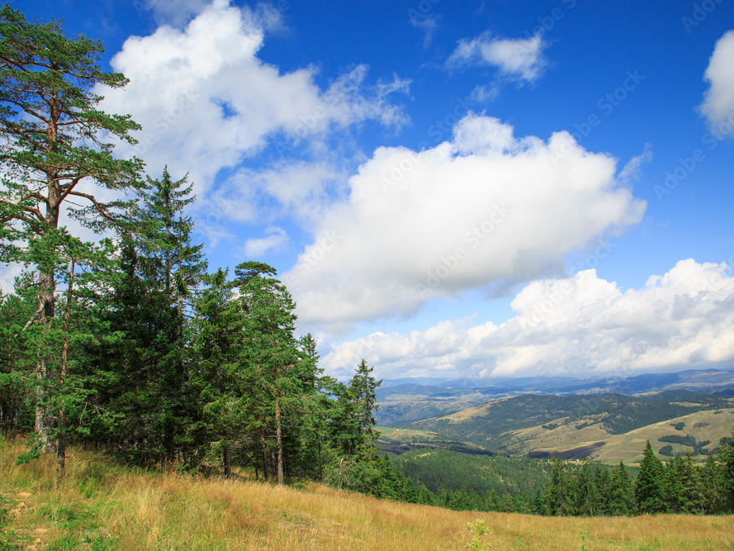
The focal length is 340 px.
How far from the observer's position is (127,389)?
15.3m

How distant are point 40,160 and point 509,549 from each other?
18268 millimetres

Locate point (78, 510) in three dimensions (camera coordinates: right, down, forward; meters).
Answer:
(-6.25, 5.09, 7.46)

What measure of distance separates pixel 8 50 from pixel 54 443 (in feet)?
40.2

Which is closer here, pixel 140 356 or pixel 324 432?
pixel 140 356

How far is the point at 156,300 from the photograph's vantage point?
16.1 meters

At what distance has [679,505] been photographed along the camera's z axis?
47.2 m

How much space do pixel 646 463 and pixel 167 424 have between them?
208ft

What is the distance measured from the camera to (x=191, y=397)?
52.9ft

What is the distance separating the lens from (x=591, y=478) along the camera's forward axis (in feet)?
209

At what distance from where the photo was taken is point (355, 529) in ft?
32.9

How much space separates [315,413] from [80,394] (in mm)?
13841

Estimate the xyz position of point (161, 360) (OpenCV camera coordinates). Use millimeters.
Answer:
(-9365, 3879, 15687)

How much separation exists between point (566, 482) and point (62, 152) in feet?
266

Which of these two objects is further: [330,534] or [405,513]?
[405,513]

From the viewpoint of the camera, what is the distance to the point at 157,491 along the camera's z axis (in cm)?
894

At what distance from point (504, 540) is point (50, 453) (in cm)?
1549

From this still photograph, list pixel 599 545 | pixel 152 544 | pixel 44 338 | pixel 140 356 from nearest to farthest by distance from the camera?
pixel 152 544 < pixel 44 338 < pixel 599 545 < pixel 140 356

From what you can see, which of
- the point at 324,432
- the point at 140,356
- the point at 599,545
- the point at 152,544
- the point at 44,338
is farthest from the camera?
the point at 324,432

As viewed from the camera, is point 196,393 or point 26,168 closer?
point 26,168

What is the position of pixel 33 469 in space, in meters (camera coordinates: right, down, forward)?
(-8.84, 5.14, 9.15)

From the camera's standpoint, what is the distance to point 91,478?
976cm

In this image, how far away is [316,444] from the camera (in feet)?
97.6
